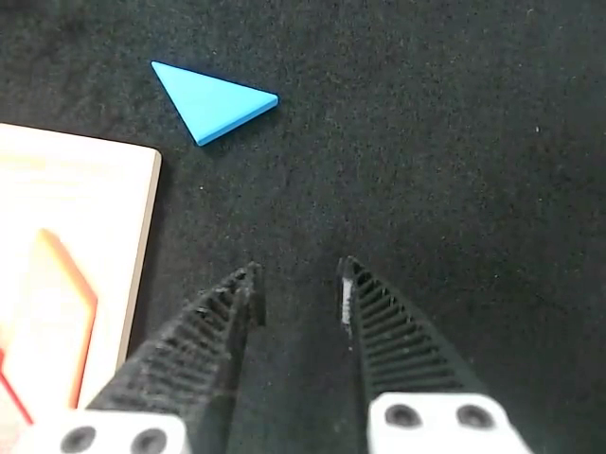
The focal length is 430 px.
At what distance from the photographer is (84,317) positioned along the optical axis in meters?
0.150

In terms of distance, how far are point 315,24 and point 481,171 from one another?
0.088 metres

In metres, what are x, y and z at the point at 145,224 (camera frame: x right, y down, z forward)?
(-0.055, 0.002, 0.156)

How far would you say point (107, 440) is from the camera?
0.220 feet

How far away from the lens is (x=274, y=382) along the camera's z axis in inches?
6.10

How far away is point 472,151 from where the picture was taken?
17.0 centimetres

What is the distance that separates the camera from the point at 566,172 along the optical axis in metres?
0.171

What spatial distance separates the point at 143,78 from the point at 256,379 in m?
0.120

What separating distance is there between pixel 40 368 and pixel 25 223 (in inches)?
2.00

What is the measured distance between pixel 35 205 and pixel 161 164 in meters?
0.046

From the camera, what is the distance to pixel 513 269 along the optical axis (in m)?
0.165

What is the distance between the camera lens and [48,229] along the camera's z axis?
0.505 ft

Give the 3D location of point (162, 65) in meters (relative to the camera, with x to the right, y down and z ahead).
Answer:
(-0.049, -0.057, 0.158)

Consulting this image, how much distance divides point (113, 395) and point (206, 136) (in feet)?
0.328

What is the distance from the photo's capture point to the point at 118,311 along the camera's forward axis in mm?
151

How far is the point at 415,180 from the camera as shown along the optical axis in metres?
0.167

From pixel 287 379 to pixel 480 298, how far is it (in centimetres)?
7.8

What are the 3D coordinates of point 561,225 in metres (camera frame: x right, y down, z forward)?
(0.103, 0.002, 0.168)
